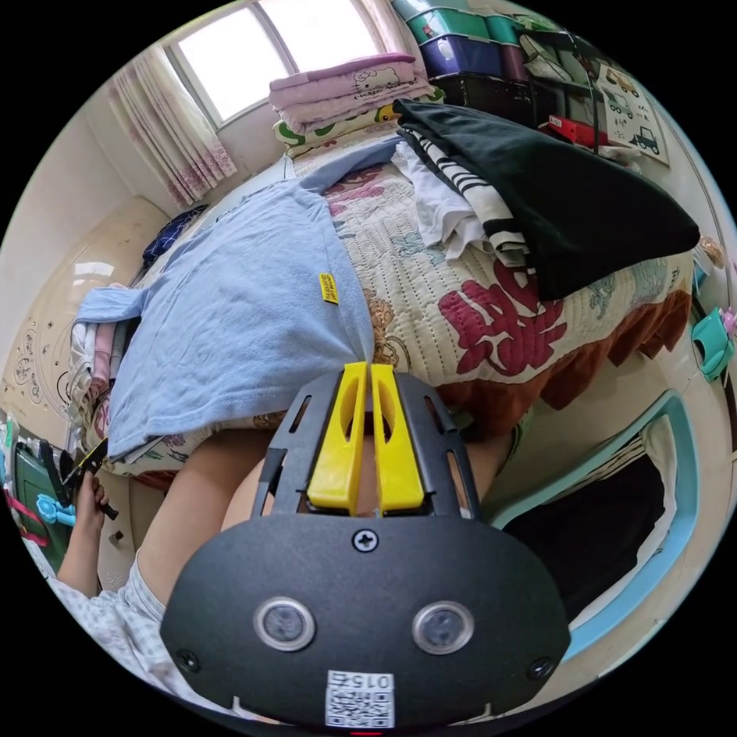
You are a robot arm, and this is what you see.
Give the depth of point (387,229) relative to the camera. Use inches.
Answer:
approx. 10.9 in
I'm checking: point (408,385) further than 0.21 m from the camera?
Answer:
no
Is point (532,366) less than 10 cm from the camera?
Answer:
no
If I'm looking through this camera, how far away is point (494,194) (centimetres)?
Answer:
approx. 16.7 cm
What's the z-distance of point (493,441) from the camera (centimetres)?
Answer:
approx. 42.6 cm
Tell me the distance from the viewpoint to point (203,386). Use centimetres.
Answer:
approx. 20.6 cm
